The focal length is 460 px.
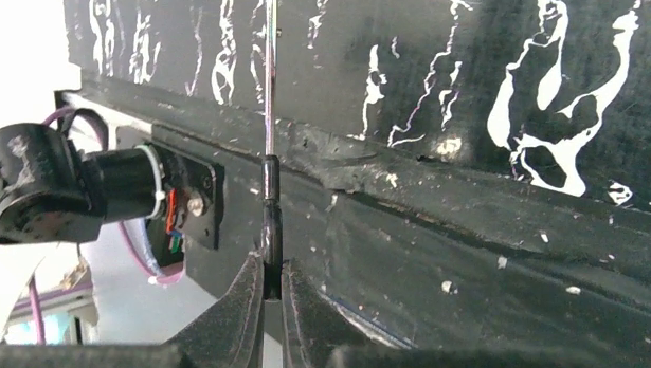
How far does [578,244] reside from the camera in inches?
6.80

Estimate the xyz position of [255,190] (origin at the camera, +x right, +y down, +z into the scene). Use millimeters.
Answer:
(-49, 5, 314)

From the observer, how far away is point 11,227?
29.8 centimetres

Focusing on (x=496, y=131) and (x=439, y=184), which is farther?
(x=439, y=184)

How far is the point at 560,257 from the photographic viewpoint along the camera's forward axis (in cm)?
17.8

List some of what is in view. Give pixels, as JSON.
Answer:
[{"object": "blade", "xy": [270, 57]}]

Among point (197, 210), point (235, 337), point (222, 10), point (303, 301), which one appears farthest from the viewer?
point (197, 210)

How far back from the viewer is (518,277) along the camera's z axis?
19.0cm

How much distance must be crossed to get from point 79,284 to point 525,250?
2.132 feet

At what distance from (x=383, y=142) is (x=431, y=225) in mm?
45

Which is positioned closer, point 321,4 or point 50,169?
point 321,4

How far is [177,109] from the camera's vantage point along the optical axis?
1.238 ft

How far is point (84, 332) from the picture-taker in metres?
0.699

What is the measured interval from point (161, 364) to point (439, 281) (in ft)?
0.648

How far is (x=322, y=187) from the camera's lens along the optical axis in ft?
0.872

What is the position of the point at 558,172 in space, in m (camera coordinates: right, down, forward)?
(0.082, -0.004, 0.171)

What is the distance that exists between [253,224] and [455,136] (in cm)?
16.6

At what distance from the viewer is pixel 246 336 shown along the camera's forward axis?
0.082m
